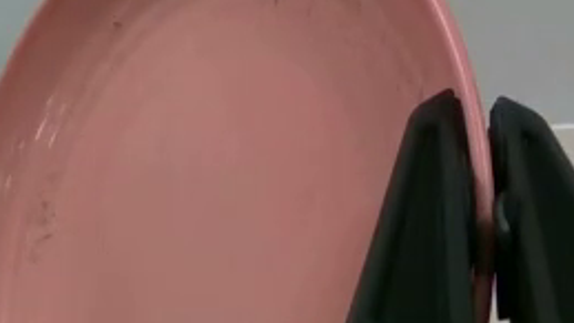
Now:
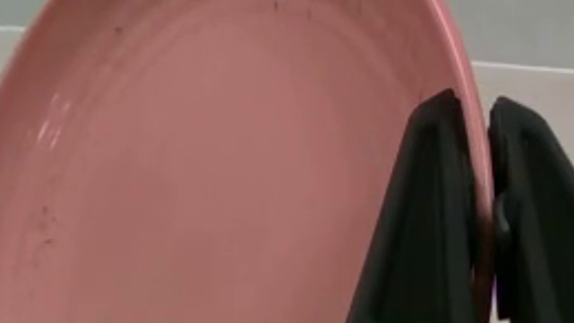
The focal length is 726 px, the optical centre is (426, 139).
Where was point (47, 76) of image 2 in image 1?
moved
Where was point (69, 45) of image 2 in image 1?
moved
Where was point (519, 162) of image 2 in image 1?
on the gripper
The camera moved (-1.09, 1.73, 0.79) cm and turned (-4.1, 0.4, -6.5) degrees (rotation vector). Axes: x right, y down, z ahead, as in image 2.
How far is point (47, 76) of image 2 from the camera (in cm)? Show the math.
Same point in image 1: it moved, so can't triangulate
Depth ≈ 18.6 cm
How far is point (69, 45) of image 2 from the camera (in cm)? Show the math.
Same point in image 1: it moved, so can't triangulate
Depth ≈ 18.3 cm
